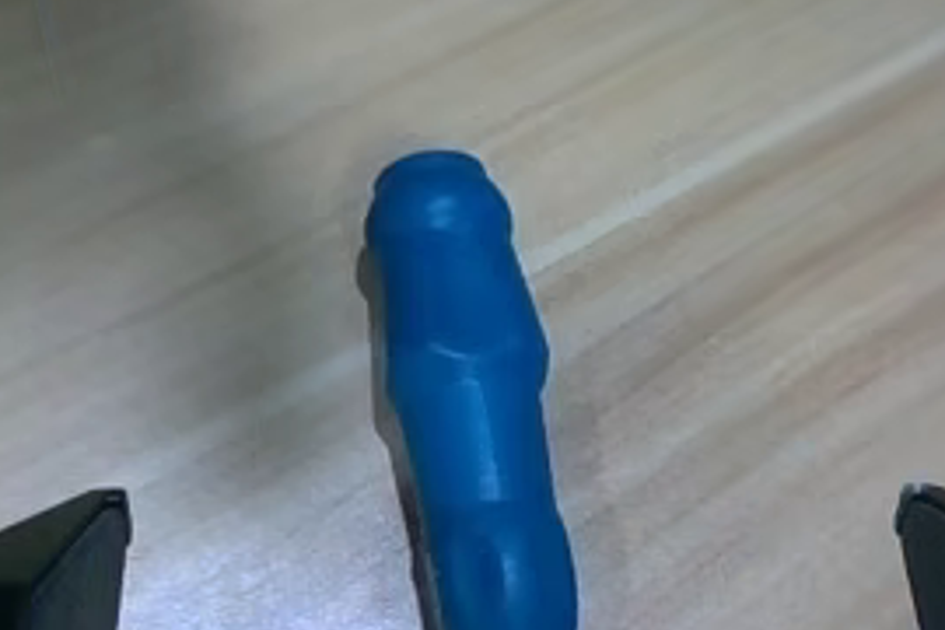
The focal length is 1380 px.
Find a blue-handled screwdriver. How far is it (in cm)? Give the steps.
Pixel: (460, 323)
Endpoints: (435, 609), (577, 586)
Size in pixels = sqrt((577 - 435)^2 + (609 - 586)^2) = 144 px
Physical size: about 1.8 cm
Depth = focal length * physical size / size in pixels = 1380 * 1.8 / 144 = 17.2 cm
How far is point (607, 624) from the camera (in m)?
0.18
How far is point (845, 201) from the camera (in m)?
0.21
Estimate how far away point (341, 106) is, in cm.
20.3
